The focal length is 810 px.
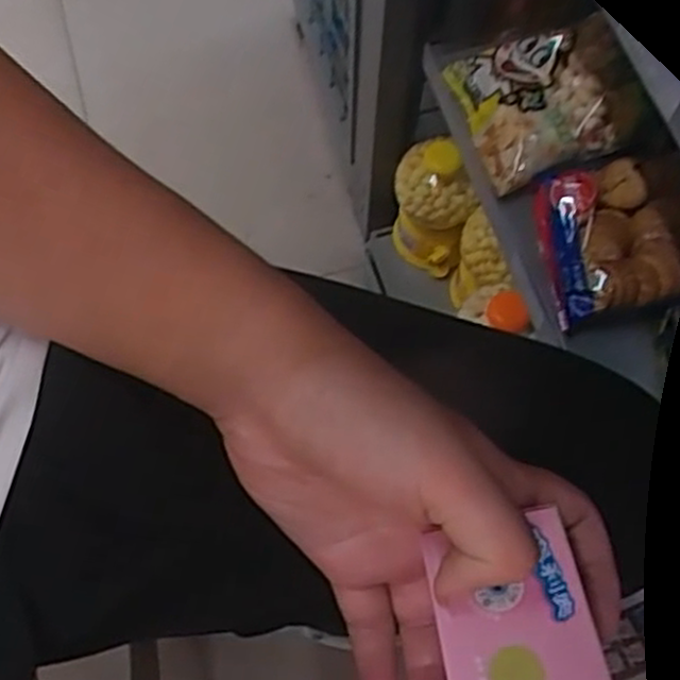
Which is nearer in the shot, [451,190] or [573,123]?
[573,123]

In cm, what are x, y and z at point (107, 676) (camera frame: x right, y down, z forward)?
(-15.1, 21.8, 52.6)

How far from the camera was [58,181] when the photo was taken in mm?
265

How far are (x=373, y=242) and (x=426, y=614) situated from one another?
0.615m

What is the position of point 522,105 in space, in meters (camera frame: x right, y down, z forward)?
(0.129, -0.166, 0.578)

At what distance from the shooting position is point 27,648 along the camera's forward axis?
30.2 centimetres

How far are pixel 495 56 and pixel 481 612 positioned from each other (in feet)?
1.468

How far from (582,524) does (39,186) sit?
0.739 feet

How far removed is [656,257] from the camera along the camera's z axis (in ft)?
1.723

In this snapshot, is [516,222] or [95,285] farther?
[516,222]

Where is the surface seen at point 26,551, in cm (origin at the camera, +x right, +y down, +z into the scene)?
(-10.7, 7.2, 27.5)

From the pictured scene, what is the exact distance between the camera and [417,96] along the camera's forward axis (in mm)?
822

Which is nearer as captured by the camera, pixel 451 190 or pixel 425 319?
pixel 425 319

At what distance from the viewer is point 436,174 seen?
74.3cm

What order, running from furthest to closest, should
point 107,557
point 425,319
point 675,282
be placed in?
point 675,282
point 425,319
point 107,557

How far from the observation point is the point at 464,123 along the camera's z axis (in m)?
0.617

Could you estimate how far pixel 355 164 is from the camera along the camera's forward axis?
3.039 feet

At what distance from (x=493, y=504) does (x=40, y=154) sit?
0.602 feet

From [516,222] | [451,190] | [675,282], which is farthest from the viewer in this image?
[451,190]

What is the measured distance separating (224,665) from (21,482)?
1.797 feet

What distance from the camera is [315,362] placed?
26.7cm

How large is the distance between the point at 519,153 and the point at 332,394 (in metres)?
0.370

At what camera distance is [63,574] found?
290 mm
